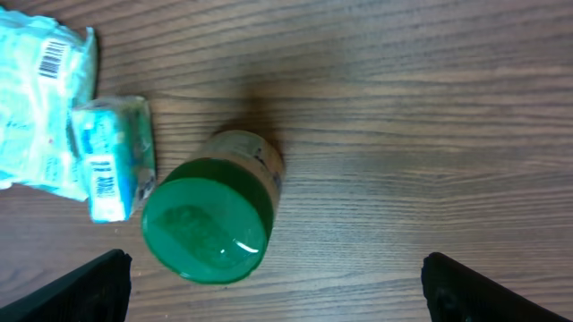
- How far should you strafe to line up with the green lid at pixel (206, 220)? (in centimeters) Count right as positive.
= -3.8
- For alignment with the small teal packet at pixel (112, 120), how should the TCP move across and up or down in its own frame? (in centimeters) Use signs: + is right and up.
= [-10.1, 2.2]
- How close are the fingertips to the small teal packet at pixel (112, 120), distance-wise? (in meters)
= 0.137
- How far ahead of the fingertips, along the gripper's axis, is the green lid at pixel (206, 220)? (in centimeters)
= 4.5
